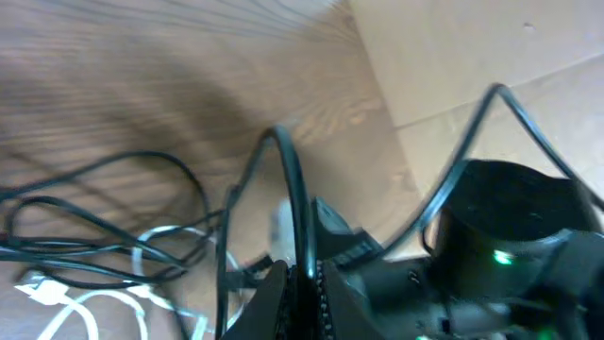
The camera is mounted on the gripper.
**What's the camera's distance to the spot at pixel [182, 184] (mm)?**
330

**how far away is the spot at pixel [411, 277] from the camera in this shot
(in mm)**
195

**Which object, the spot at pixel [543, 199] or the spot at pixel [392, 92], has more distance to the camera?**
spot at pixel [392, 92]

**Give the depth of the spot at pixel [454, 111] relative to the camera. (in mm)**
810

**The spot at pixel [212, 176] nearer to the lens than the spot at pixel [165, 303]? (yes/no)**
No.

